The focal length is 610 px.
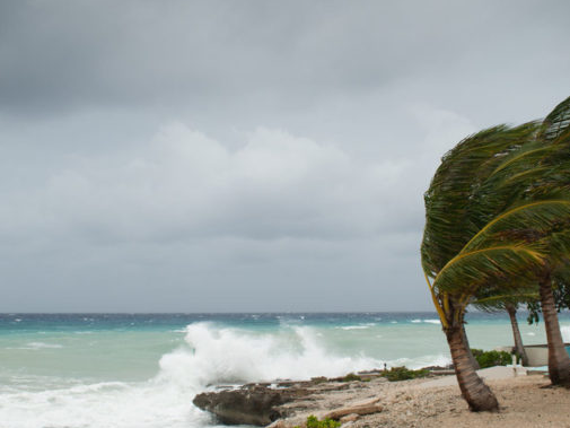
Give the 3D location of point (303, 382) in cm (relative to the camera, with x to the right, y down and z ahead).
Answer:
(68, 638, 2330)

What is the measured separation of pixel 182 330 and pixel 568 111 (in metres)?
65.8

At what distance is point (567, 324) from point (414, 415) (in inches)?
2404

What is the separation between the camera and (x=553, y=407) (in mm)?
11322

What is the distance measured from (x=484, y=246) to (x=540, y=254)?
104 cm

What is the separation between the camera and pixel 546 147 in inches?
441

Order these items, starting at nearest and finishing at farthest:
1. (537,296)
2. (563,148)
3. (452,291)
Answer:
(452,291) → (563,148) → (537,296)

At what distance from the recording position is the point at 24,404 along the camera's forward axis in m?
20.0

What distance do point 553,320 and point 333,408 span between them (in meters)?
6.21

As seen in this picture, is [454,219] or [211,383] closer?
[454,219]

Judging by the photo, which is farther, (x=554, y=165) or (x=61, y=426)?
(x=61, y=426)

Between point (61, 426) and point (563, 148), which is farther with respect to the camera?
point (61, 426)

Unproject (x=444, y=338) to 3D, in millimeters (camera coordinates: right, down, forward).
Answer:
(14687, 11481, 57235)

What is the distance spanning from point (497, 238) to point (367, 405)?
5.14m

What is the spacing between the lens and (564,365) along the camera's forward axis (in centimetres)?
1315

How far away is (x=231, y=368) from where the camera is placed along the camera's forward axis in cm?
2927

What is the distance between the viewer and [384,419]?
1235cm

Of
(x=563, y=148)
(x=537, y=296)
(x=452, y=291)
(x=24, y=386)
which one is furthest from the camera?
(x=24, y=386)

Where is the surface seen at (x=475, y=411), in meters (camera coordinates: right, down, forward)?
(3.50, 3.63, 11.41)

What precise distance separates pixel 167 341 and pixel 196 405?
34.1 m

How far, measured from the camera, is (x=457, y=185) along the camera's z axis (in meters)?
11.2

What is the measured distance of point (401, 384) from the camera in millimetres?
21046

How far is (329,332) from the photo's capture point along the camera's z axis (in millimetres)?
64859
